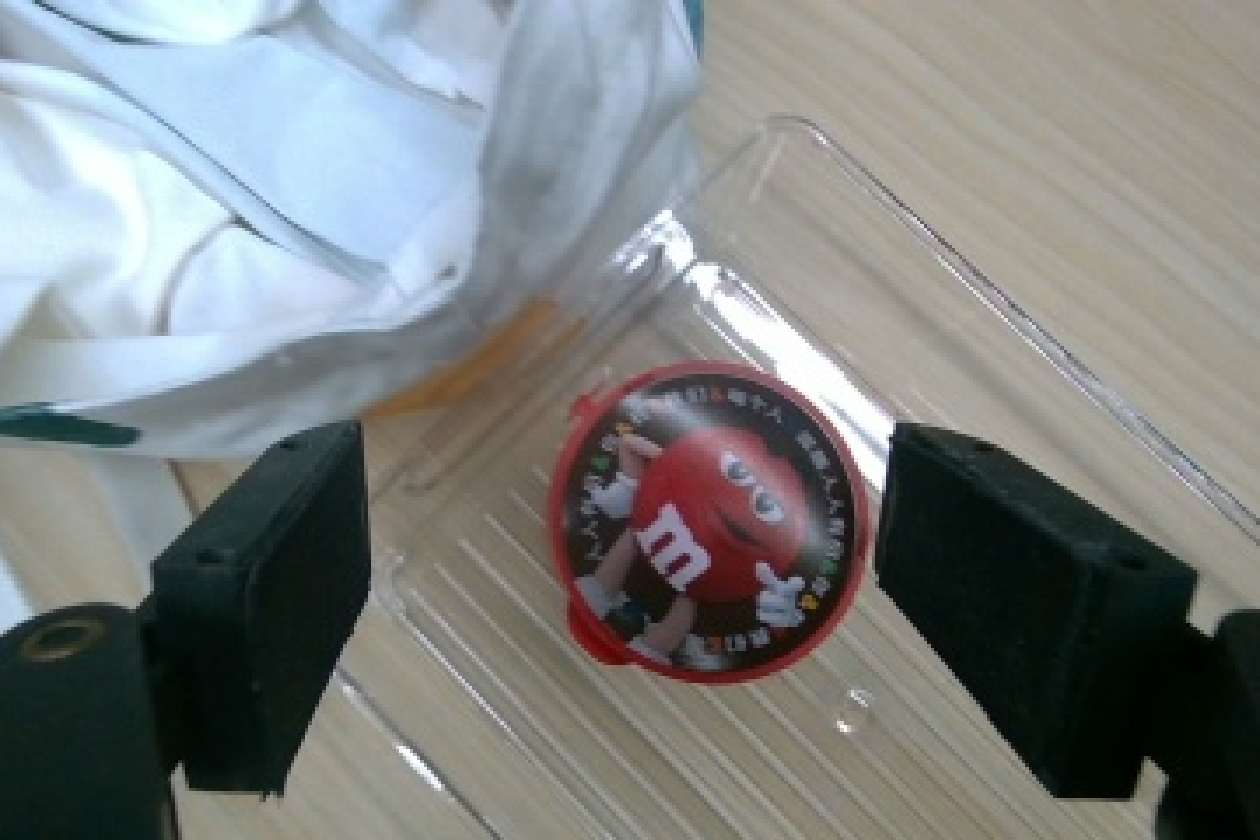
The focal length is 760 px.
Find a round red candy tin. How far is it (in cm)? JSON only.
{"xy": [708, 498], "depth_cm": 15.0}
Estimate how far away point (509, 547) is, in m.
0.229
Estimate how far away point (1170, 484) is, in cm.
23.4
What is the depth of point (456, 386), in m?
0.210
